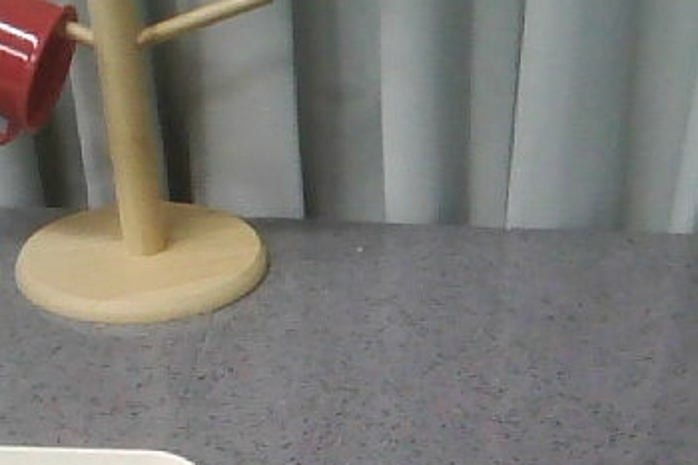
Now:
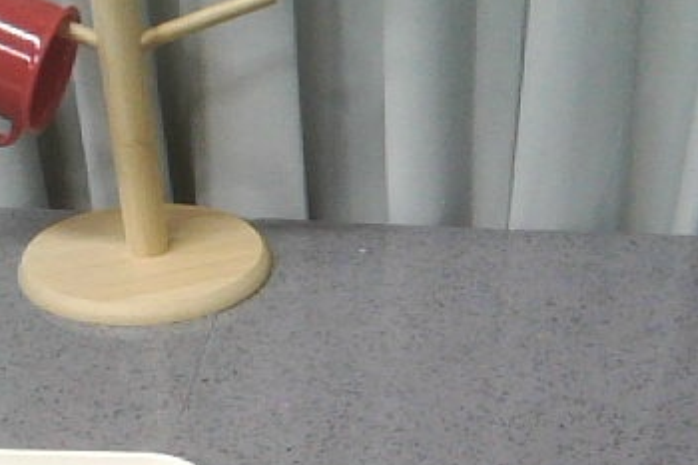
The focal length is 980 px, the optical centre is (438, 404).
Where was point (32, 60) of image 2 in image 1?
[29, 59]
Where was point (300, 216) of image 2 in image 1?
[297, 215]
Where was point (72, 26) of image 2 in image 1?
[69, 26]
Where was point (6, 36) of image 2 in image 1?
[5, 36]
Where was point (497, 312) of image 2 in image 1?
[494, 310]
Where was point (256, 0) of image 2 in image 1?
[253, 0]
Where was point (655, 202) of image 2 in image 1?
[651, 200]
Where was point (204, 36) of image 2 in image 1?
[201, 35]
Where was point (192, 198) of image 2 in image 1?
[189, 197]
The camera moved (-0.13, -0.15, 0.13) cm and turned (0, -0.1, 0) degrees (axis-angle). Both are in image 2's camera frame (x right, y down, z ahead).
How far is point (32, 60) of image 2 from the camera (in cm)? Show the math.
In image 1: (29, 59)
Lens distortion: small
Without the rotation = (29, 59) rotated by (0, 0.1, 0) degrees = (31, 59)
Shift in x = 31 - 32 = -1 px, too small to triangulate
Depth ≈ 51.7 cm
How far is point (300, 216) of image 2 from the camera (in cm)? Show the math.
In image 1: (297, 215)
Lens distortion: small
Without the rotation = (297, 215) rotated by (0, 0.1, 0) degrees = (299, 215)
Shift in x = 299 - 300 = -1 px, too small to triangulate
Depth ≈ 69.4 cm
